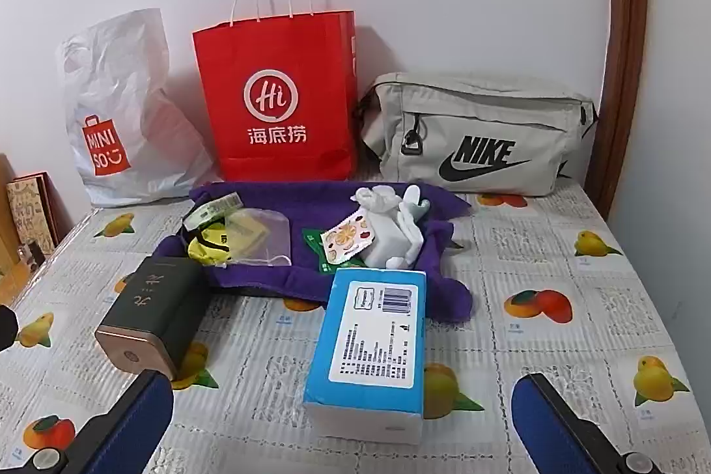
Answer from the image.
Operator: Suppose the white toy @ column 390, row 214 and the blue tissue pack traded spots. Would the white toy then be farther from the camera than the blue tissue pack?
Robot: No.
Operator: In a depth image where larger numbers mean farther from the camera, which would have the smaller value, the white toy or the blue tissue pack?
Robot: The blue tissue pack.
